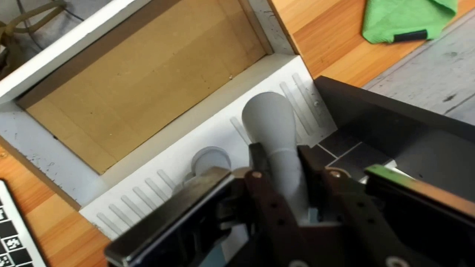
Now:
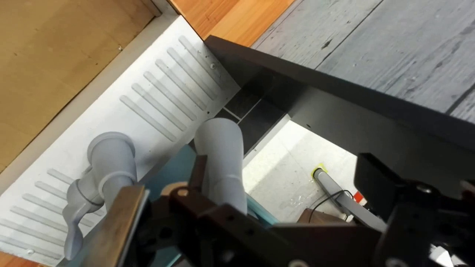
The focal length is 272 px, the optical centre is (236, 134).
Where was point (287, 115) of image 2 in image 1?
[393, 162]
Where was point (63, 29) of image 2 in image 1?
[192, 56]
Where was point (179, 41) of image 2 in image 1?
[292, 77]
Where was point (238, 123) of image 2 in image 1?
[334, 161]
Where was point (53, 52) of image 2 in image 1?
[180, 73]
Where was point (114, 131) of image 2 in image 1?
[218, 146]
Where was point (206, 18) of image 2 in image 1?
[321, 60]
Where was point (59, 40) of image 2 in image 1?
[186, 65]
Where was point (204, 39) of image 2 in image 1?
[314, 78]
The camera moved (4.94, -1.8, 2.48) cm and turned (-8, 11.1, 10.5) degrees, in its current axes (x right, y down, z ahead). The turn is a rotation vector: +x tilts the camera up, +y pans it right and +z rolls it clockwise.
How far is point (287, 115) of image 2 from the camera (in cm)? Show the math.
In image 1: (393, 162)
Lens distortion: small
Corrected for the turn = (393, 162) rotated by (8, -11.1, -10.5) degrees = (328, 101)
Disparity in x = 328 - 287 = 41 px
Pixels from centre = 328 - 236 = 92 px
Depth = (focal length * move right - pixels from centre * move ahead) / disparity = (272 * 4.94 - 92 * 2.48) / 41 = (1343.68 - 228.16) / 41 = 1115.52 / 41 = 27.2 cm
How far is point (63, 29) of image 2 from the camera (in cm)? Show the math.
In image 1: (192, 56)
Lens distortion: small
Corrected for the turn = (192, 56) rotated by (8, -11.1, -10.5) degrees = (113, 23)
Disparity in x = 113 - 63 = 50 px
Pixels from centre = 113 - 236 = -123 px
Depth = (focal length * move right - pixels from centre * move ahead) / disparity = (272 * 4.94 - (-123) * 2.48) / 50 = (1343.68 - (-305.04)) / 50 = 1648.72 / 50 = 33.0 cm
